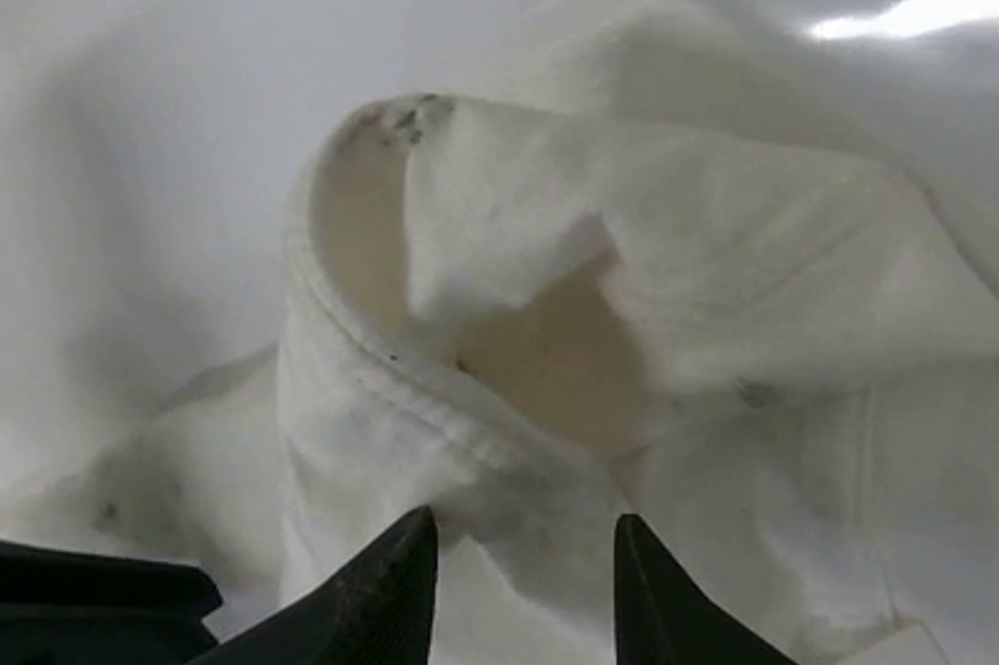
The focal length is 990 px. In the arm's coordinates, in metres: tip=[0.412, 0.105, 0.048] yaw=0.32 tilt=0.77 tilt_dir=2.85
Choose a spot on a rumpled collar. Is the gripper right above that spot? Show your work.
Rumpled collar: at (489, 313)
Spot straight below the gripper: (556, 509)
Offset right in the picture ≈ -0.003 m
Offset up in the picture ≈ 0.035 m
Picture right, in the arm's axes = (cos(yaw), sin(yaw)) = (cos(0.32), sin(0.32)) = (0.949, 0.315)
Picture up, in the arm's axes = (-sin(yaw), cos(yaw)) = (-0.315, 0.949)
Move = offset right × picture right + offset up × picture up = -0.003 × (0.949, 0.315) + 0.035 × (-0.315, 0.949) = (-0.014, 0.032) m
Goal = tip + move = (0.412, 0.105) + (-0.014, 0.032) = (0.398, 0.137) m
Length of the move = √((-0.014)² + 0.032²) = 0.035 m
Lined up (within 0.02 m)? 0.035 ≥ 0.02, so no
